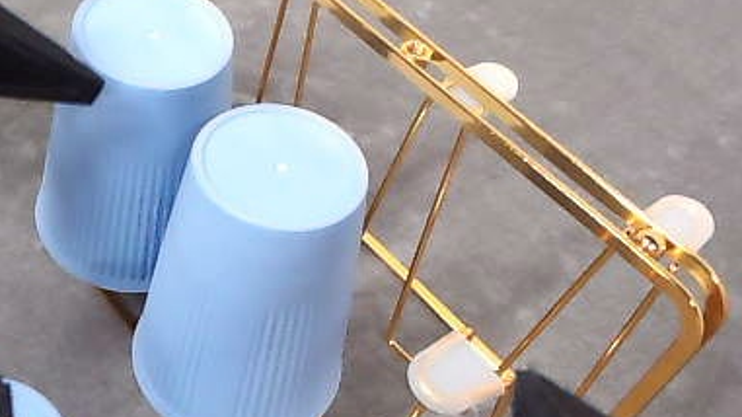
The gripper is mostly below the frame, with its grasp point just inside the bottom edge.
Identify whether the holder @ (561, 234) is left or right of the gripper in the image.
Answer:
right
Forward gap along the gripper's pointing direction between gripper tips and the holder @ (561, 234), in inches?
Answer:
around 12.7 inches
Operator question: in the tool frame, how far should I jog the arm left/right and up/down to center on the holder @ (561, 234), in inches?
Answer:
right by 6.2 inches, then down by 4.7 inches
